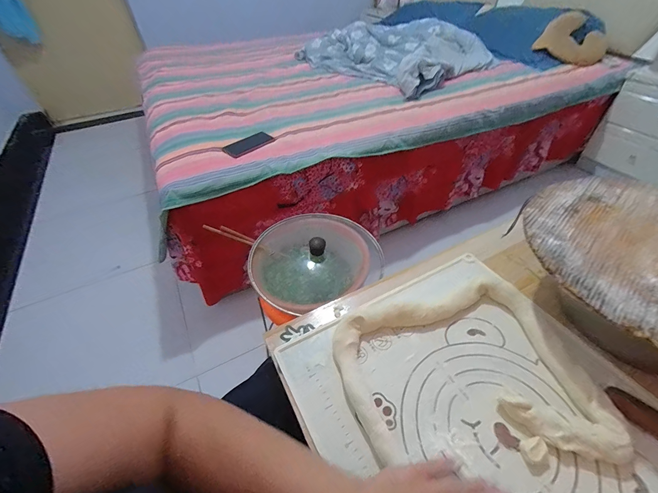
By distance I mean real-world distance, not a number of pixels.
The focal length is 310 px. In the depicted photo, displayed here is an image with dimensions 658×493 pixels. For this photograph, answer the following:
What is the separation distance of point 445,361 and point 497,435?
10.0 centimetres

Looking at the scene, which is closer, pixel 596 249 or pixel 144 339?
pixel 596 249

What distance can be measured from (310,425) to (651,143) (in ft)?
6.506

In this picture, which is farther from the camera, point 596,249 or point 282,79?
point 282,79

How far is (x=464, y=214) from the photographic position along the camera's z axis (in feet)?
4.850

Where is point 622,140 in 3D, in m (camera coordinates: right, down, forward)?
(1.451, -0.527, 1.512)

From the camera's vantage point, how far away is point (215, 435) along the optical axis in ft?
0.947

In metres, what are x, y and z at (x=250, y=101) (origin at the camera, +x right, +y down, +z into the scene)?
(-0.331, -0.614, 1.298)

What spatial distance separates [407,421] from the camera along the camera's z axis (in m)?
0.383

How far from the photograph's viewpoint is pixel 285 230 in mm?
828

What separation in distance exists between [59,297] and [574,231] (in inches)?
65.71

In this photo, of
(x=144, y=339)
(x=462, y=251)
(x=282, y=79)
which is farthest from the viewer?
(x=282, y=79)

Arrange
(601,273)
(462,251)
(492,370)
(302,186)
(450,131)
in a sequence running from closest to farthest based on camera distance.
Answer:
(601,273) < (492,370) < (462,251) < (302,186) < (450,131)

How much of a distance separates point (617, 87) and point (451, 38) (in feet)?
2.693

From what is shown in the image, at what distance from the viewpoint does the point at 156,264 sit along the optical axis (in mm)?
1304

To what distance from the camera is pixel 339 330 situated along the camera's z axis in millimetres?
451

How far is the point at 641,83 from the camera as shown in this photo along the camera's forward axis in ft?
4.611

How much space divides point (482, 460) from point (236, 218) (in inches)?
33.43

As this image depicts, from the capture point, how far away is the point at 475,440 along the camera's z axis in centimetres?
36.5

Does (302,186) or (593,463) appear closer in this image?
(593,463)

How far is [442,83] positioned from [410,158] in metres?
0.497

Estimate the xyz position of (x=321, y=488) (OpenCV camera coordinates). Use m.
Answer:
(-0.008, 0.231, 0.291)

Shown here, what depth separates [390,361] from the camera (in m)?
0.440
